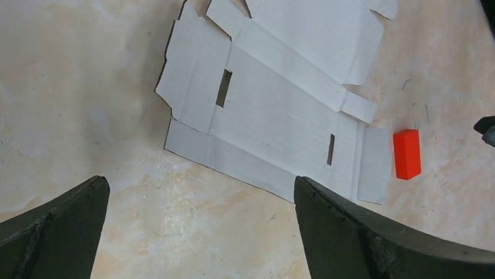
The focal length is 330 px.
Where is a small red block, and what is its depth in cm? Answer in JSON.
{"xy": [408, 137], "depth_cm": 33.6}
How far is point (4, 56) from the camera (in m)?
0.18
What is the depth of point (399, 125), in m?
0.35
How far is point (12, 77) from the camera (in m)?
0.19
